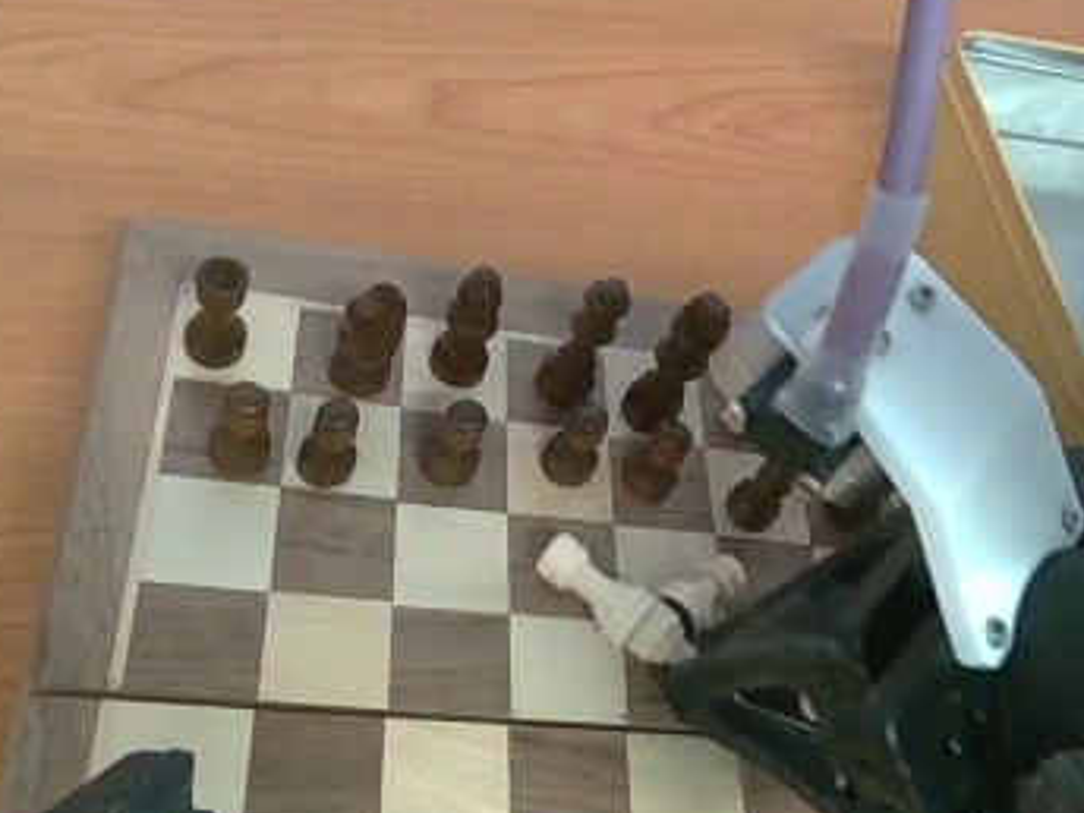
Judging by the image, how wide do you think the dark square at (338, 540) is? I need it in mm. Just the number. 29
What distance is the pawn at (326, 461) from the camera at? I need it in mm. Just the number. 318
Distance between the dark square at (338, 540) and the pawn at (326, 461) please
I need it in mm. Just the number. 21
